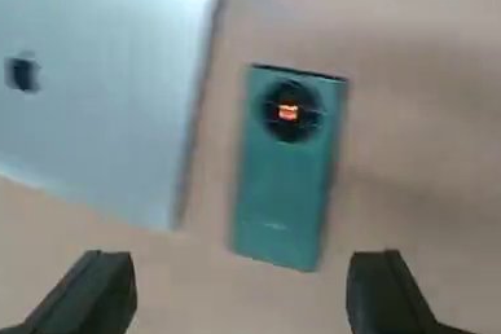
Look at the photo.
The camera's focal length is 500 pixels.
The estimated width of the phone is 7.3cm.
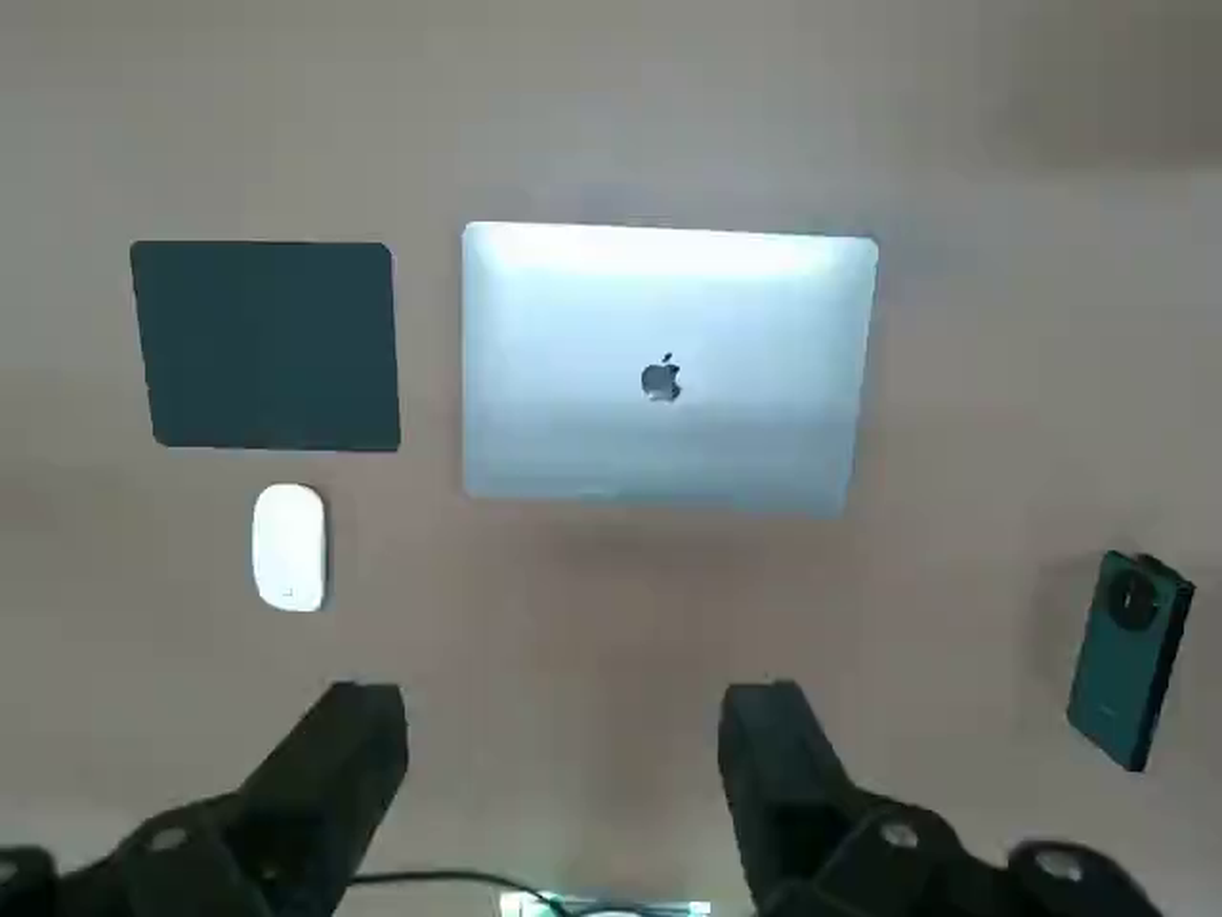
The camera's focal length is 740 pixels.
The estimated width of the dark model phone is 6.9cm.
